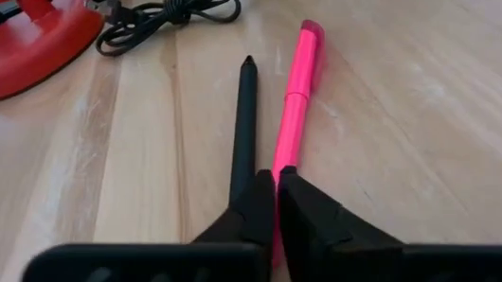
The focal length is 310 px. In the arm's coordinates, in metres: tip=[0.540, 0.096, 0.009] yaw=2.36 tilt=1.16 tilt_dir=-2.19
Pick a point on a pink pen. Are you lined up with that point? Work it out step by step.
Pink pen: at (304, 76)
Going straight down, the gripper lands at: (283, 199)
Gap right in the picture ≈ 0.018 m
Gap up in the picture ≈ 0.059 m
Picture right, in the arm's axes = (cos(yaw), sin(yaw)) = (cos(2.36), sin(2.36)) = (-0.710, 0.704)
Picture up, in the arm's axes = (-sin(yaw), cos(yaw)) = (-0.704, -0.710)
Move = gap right × picture right + gap up × picture up = 0.018 × (-0.710, 0.704) + 0.059 × (-0.704, -0.710) = (-0.054, -0.029) m
New position = tip + move = (0.540, 0.096) + (-0.054, -0.029) = (0.486, 0.067) m
Length of the move = √((-0.054)² + (-0.029)²) = 0.061 m
Lined up (within 0.02 m)? 0.061 ≥ 0.02, so no
